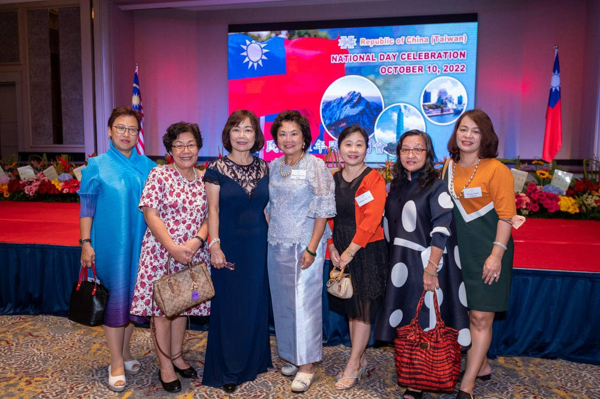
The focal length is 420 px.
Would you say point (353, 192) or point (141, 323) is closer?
point (353, 192)

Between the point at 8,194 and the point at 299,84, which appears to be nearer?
the point at 8,194

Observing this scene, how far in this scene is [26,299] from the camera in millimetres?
3402

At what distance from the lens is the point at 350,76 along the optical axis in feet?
22.4

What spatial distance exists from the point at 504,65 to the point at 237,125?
19.0 ft

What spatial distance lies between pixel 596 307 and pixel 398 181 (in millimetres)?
1516

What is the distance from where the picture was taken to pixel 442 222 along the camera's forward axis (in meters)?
1.96

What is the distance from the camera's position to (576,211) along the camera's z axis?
12.3ft

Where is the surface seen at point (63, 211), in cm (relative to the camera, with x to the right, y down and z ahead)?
(-238, 12, 424)

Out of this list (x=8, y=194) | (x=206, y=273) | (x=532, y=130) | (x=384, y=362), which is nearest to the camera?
(x=206, y=273)

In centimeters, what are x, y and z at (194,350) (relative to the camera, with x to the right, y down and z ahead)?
(-69, 99, 277)

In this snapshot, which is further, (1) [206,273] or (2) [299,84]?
(2) [299,84]

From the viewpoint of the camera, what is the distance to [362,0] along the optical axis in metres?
6.62

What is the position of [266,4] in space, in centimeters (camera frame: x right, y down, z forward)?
(-57, -326, 707)

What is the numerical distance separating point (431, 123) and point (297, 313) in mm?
5236

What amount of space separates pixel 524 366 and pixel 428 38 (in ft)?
17.4

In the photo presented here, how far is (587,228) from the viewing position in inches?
136

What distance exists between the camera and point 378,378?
242 cm

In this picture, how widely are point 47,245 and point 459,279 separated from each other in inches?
115

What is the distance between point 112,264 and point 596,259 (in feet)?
9.41

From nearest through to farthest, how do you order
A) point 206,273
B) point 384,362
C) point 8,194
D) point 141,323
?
point 206,273 < point 384,362 < point 141,323 < point 8,194

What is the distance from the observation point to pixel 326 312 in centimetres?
291

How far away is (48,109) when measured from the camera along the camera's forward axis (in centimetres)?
741
